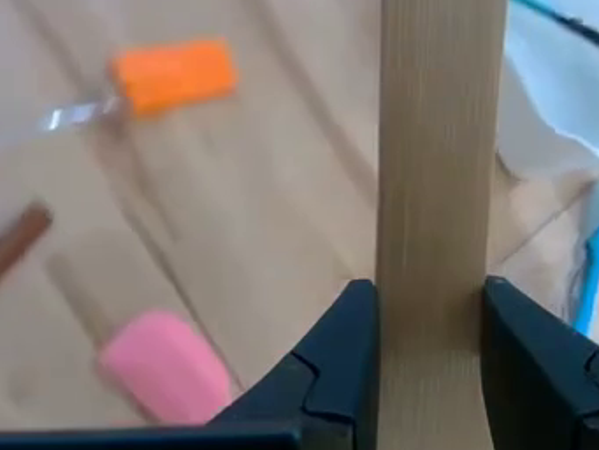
> What's the spatial distance between the pink spatula at pixel (x=167, y=368) and the orange spatula at pixel (x=173, y=71)? Report lengths in mm. Format: JSON
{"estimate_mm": 151}
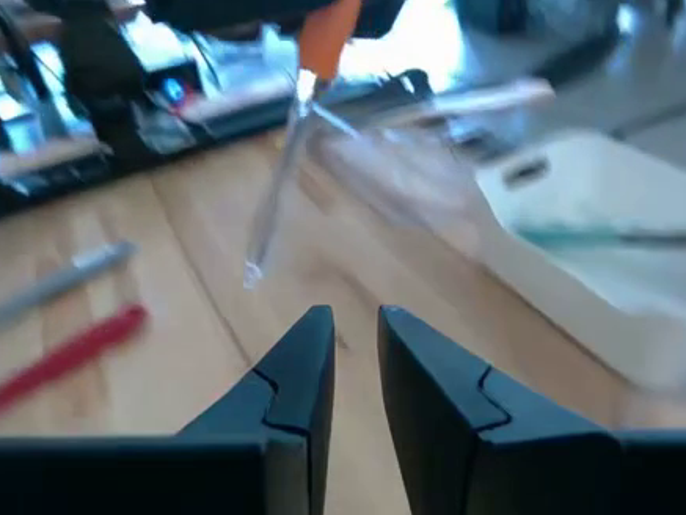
> What's the spatial distance between the point at (x=363, y=467) and the point at (x=44, y=288)? Report lengths in mm. Format: JSON
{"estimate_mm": 336}
